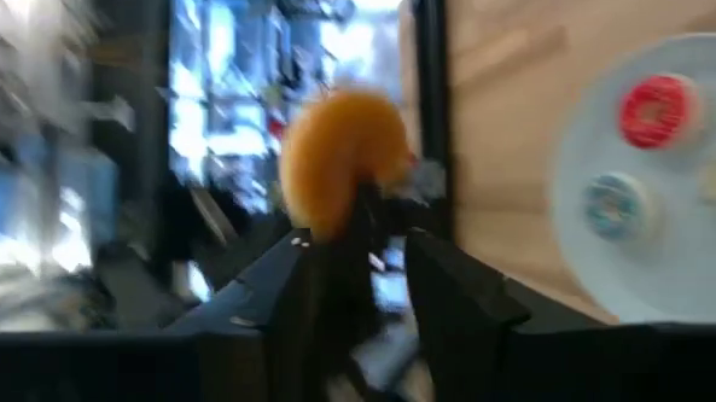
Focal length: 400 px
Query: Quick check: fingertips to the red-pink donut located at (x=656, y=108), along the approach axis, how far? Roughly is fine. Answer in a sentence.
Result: Along the gripper's pointing direction, the red-pink donut located at (x=656, y=108) lies ahead of the fingertips by 15cm.
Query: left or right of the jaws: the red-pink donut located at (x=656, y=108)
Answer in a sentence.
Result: Horizontally, the red-pink donut located at (x=656, y=108) is offset from the gripper to the right.
